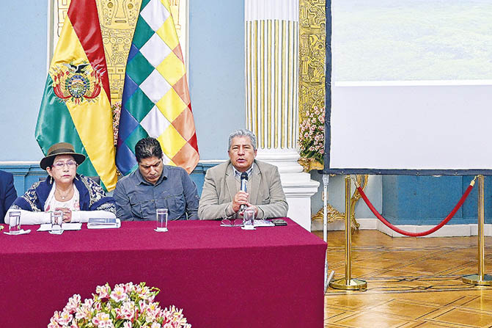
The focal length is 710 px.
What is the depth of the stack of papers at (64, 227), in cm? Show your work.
Edge pixels: (39, 227), (81, 226)
Real span ≈ 17.1 cm
Apparent span = √((81 - 39)² + (227 - 226)²) = 42 px
Depth = focal length × real span / apparent span = 710 × 17.1 / 42 = 289.1 cm
